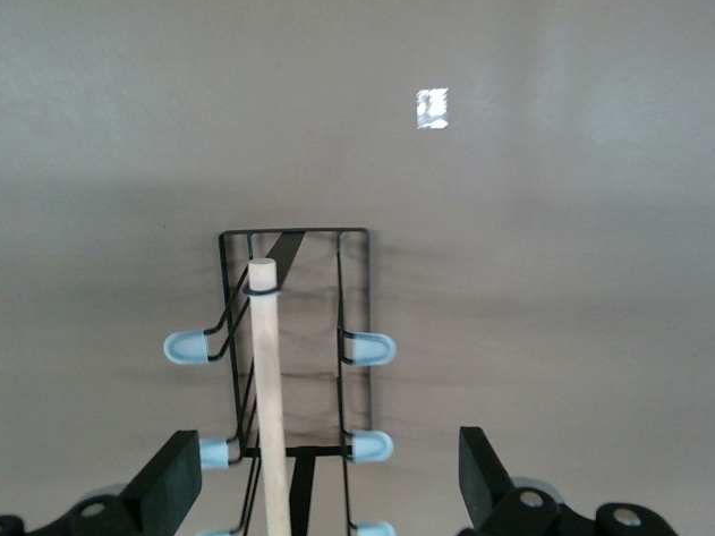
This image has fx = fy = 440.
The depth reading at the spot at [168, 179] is 0.38m.
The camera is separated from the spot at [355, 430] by 0.44m.
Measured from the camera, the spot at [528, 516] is 0.10m away.
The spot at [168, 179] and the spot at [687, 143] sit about 0.45m from each other.
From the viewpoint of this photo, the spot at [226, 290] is 0.40m away.
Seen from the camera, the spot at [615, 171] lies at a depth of 0.38m.
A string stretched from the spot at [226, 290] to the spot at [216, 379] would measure 0.09m.
